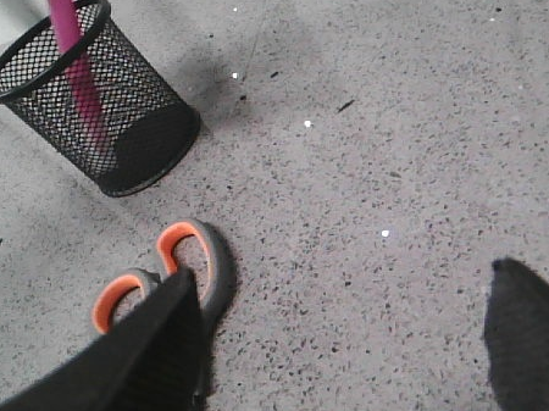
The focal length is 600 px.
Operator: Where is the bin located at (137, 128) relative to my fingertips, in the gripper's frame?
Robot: left by 128 mm, down by 49 mm and forward by 256 mm
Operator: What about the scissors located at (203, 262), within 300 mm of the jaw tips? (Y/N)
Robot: Y
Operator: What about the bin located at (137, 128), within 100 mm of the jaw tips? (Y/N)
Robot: N
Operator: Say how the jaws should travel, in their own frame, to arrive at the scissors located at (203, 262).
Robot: left by 73 mm, down by 94 mm and forward by 171 mm
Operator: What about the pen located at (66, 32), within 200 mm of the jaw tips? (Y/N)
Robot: N
